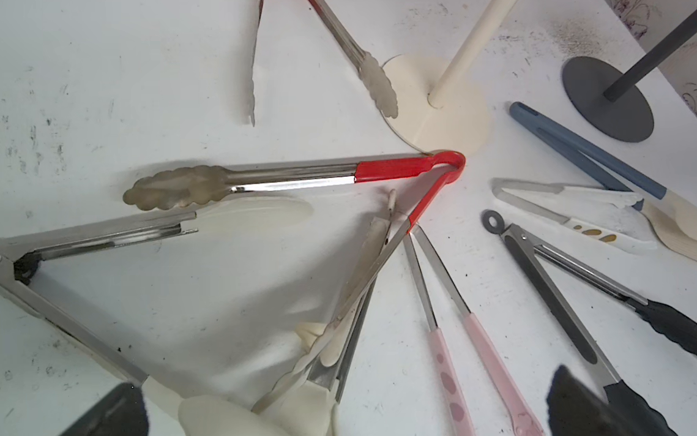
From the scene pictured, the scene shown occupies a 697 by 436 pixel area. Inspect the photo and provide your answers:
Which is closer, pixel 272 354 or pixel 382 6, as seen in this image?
pixel 272 354

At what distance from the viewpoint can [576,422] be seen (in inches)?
3.54

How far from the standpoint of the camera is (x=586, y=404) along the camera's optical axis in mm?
87

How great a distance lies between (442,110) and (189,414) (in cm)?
36.6

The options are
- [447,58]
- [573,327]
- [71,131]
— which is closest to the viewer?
[71,131]

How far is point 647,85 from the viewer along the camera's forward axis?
60.1 centimetres

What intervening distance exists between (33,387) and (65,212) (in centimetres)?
11.1

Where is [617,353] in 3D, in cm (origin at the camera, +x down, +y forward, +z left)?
(11.5, 39.6, -24.9)

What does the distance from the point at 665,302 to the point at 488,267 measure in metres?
0.205

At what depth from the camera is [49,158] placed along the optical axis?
31.9 centimetres

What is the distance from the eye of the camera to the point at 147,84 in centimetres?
36.8

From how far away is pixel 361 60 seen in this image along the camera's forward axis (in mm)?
431

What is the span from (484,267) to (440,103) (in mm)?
171

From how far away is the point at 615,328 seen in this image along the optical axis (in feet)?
1.336

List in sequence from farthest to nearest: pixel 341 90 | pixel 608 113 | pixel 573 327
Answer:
pixel 608 113
pixel 341 90
pixel 573 327

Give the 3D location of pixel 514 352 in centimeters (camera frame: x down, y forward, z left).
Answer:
(10.5, 36.7, -14.2)

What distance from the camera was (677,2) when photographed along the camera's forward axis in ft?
2.179

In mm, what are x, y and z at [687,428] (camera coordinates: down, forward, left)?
(171, 385, -299)

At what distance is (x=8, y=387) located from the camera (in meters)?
0.261

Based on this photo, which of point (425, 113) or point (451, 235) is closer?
point (451, 235)

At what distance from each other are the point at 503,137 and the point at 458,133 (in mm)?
62

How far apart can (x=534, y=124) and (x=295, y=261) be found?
0.319m

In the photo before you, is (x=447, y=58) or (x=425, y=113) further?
(x=447, y=58)
